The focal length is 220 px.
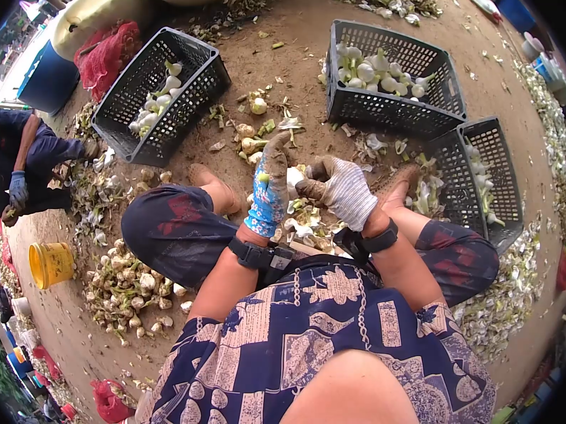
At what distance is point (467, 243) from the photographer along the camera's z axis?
1.232 feet

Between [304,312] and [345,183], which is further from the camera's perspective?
[345,183]

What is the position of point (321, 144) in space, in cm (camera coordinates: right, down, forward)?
(12.7, -22.2, 68.6)

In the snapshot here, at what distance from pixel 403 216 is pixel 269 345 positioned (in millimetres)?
526

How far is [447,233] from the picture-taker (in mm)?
432

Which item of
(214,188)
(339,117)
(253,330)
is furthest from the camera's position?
(339,117)

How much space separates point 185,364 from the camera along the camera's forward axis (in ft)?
0.566

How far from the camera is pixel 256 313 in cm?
24.0

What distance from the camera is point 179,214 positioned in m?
0.316

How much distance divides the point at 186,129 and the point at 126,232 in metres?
0.553

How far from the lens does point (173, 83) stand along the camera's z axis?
2.017 ft

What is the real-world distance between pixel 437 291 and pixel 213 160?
0.732 metres

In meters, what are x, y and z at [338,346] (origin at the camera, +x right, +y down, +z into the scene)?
(0.059, 0.138, 0.189)

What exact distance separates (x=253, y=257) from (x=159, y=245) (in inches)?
5.63

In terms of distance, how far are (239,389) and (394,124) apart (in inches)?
30.76

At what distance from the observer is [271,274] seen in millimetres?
347

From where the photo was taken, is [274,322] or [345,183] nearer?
[274,322]

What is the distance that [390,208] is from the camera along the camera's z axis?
586 millimetres

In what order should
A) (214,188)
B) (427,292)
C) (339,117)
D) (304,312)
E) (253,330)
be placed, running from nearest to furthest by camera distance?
1. (253,330)
2. (304,312)
3. (427,292)
4. (214,188)
5. (339,117)

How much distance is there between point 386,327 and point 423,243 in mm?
386

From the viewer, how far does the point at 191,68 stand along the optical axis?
0.658m

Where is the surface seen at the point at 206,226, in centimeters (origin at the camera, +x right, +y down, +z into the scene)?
(-12.8, 2.5, 35.0)

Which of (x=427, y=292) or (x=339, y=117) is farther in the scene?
(x=339, y=117)
